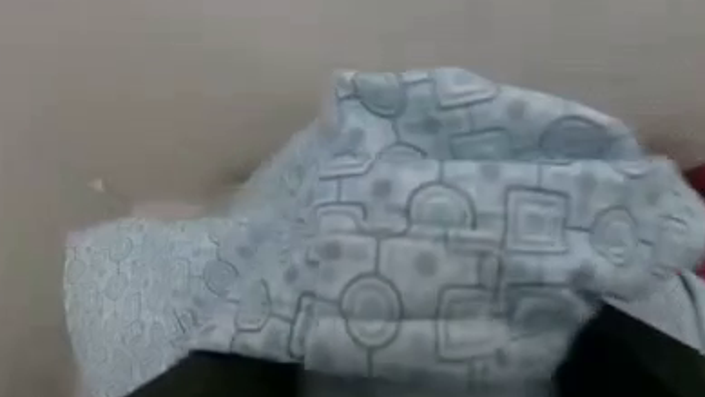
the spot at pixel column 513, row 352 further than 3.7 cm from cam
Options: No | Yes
Yes
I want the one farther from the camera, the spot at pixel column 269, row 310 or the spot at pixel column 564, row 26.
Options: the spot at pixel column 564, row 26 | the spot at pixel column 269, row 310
the spot at pixel column 564, row 26
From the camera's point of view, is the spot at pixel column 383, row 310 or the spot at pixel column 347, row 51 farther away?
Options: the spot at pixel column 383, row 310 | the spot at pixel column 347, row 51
the spot at pixel column 347, row 51
